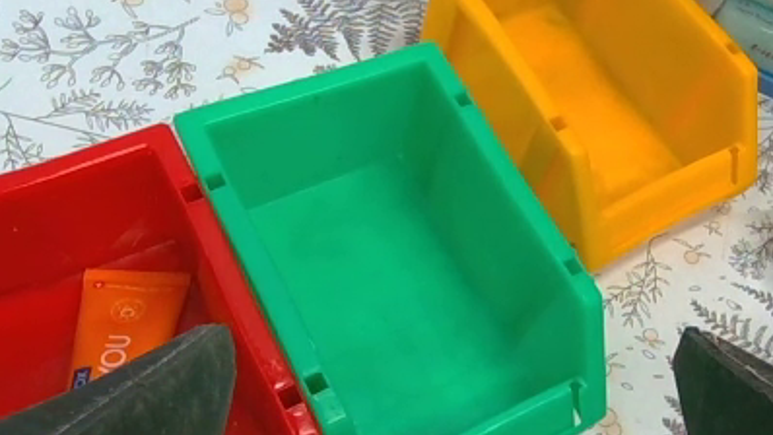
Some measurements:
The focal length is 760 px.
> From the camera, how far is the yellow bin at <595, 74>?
About 45.6 centimeters
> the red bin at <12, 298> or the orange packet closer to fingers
The orange packet
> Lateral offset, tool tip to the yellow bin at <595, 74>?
7.9 centimeters right
